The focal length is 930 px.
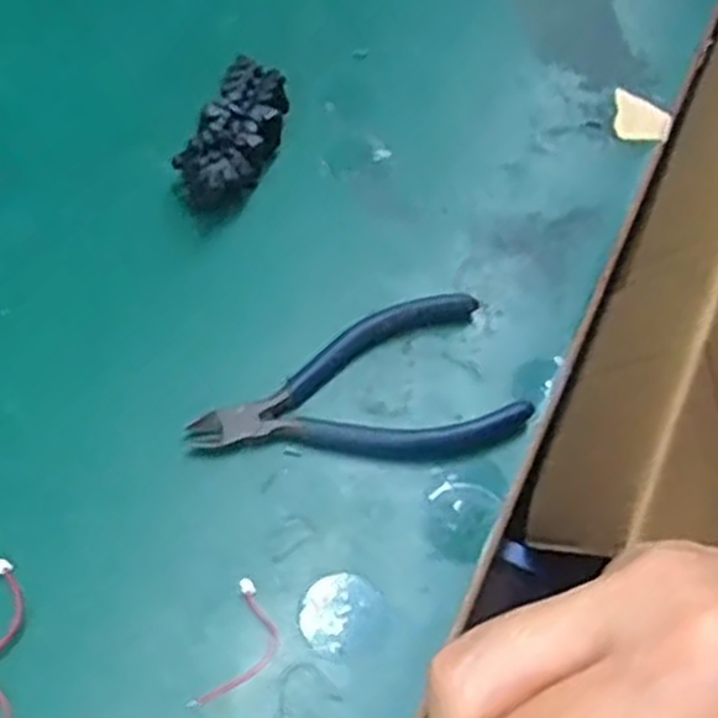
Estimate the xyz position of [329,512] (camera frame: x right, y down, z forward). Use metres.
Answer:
(-0.010, 0.053, 0.317)

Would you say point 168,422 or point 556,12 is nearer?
point 168,422

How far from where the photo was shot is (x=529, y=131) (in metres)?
0.425

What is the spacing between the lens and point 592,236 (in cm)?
39.9

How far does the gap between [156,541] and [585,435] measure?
0.464 m

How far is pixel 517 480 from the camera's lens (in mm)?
332

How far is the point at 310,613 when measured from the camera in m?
0.297

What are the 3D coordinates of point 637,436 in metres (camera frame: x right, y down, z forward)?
(0.191, 0.054, 0.646)

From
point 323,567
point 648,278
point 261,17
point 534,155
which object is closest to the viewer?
point 323,567

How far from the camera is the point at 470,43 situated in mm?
470

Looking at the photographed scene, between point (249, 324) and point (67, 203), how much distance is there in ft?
0.301

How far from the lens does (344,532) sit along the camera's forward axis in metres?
0.314

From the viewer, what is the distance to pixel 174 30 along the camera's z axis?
0.450m

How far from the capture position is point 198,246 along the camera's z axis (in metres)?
0.376

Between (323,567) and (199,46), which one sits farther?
(199,46)

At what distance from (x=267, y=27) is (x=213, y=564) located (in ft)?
0.893

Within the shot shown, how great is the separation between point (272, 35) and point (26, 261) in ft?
0.562

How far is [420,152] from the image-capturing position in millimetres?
412

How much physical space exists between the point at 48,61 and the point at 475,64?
19.3 cm

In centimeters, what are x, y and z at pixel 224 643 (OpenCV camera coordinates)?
(-4.3, 9.1, 28.9)

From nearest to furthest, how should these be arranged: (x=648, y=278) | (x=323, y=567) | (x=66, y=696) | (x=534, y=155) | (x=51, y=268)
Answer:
1. (x=66, y=696)
2. (x=323, y=567)
3. (x=51, y=268)
4. (x=534, y=155)
5. (x=648, y=278)

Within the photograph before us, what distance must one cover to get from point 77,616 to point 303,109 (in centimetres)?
23.8
